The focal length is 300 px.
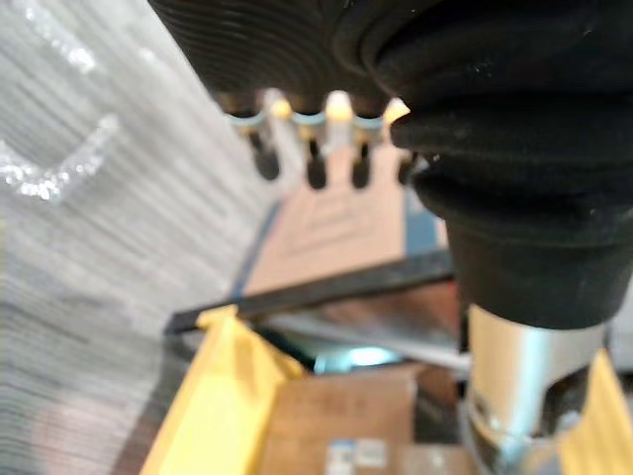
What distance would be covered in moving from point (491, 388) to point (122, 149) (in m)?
0.762

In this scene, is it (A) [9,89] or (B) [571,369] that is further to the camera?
(A) [9,89]

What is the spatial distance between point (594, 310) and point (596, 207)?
6.8cm

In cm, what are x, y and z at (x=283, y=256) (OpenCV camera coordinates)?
(-10.5, 2.5, 72.3)

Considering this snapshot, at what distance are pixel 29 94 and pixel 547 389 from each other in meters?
0.814

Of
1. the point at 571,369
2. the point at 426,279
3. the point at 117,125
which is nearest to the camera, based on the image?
the point at 571,369

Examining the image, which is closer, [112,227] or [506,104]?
[506,104]

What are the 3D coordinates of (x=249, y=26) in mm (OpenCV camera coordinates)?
(-17, -49, 67)

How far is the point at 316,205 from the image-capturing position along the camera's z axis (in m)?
0.810

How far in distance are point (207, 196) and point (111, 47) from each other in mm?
378

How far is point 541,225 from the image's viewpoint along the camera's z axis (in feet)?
0.244

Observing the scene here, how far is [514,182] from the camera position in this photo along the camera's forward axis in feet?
0.250

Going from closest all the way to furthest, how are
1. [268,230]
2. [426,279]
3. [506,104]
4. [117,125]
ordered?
[506,104], [426,279], [117,125], [268,230]

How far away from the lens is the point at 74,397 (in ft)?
1.564

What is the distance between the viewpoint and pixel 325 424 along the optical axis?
1.539 feet

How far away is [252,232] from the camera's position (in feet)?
2.980

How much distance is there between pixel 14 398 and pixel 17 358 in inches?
2.15

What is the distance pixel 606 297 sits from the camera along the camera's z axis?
0.359ft

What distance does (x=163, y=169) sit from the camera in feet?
2.321

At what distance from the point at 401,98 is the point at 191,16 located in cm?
5.1

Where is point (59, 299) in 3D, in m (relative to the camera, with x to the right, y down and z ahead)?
(-0.440, 0.087, 0.491)

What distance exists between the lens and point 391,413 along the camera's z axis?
433 mm

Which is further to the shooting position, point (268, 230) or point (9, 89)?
point (268, 230)
